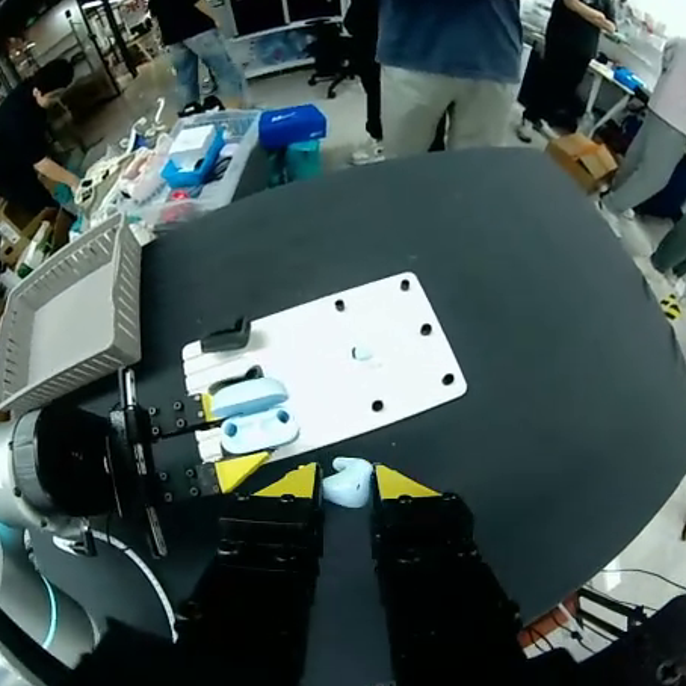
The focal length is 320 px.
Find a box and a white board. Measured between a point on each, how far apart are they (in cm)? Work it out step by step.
Box: at (585, 159), depth ≈ 129.5 cm
White board: at (360, 348), depth ≈ 33.1 cm
Difference across the image ≈ 184.5 cm
Depth difference = 129.5 - 33.1 = 96.4 cm
Total distance = sqrt(difference across the image^2 + depth difference^2) = sqrt(184.5^2 + 96.4^2) = 208.2 cm
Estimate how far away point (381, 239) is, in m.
0.408
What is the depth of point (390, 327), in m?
0.352
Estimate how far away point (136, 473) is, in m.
0.163
